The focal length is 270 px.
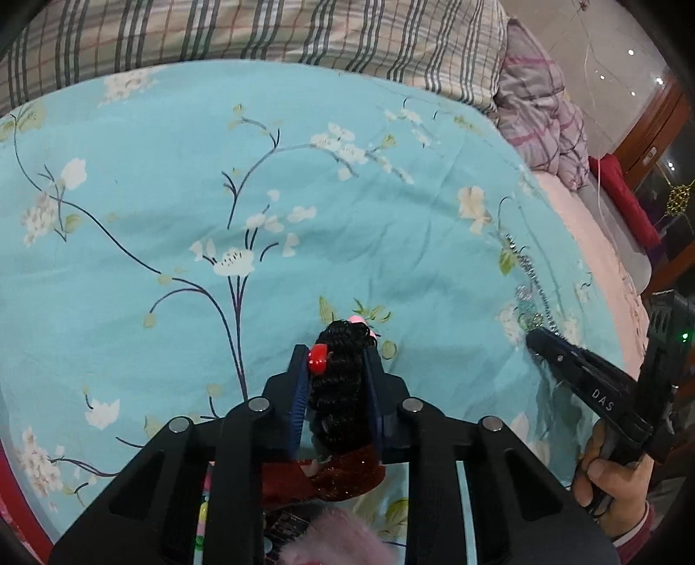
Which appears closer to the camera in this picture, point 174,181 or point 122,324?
point 122,324

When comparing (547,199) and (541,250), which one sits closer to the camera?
(541,250)

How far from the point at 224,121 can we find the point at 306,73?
13.7cm

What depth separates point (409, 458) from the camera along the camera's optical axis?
6.4cm

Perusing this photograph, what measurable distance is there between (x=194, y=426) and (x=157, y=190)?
0.497ft

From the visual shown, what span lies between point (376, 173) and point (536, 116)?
1.851 feet

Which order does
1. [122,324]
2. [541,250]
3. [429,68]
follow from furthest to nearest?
[429,68] > [541,250] > [122,324]

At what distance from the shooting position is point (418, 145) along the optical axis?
235mm

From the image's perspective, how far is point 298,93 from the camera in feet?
0.70

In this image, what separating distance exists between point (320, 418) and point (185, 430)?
6.0 centimetres

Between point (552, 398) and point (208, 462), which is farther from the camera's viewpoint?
point (552, 398)

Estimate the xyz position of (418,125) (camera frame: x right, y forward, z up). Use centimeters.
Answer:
(9.4, 25.4, 17.9)

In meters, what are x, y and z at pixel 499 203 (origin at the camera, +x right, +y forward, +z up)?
(0.187, 0.252, 0.092)

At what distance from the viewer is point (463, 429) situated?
6.9cm

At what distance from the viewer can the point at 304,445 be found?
115 millimetres

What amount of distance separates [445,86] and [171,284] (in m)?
0.51

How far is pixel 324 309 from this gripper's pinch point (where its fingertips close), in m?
0.03

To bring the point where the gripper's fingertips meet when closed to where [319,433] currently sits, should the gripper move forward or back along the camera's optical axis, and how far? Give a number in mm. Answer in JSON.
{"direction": "back", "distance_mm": 26}

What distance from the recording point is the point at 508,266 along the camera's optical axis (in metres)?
0.21

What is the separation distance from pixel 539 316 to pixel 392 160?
0.20 meters

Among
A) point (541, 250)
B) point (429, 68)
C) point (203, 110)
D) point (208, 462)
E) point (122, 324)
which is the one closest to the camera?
point (208, 462)

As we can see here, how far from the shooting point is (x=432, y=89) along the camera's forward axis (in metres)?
0.35

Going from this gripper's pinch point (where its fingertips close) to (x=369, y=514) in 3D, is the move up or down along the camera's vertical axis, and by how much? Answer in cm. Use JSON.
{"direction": "down", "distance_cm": 8.6}

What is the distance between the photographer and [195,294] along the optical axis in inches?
5.33

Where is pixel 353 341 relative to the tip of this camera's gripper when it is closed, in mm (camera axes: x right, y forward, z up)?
(9, -8, 8)

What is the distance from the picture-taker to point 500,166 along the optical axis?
11.78 inches

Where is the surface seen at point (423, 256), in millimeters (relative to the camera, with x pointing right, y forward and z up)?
(61, 177, 19)
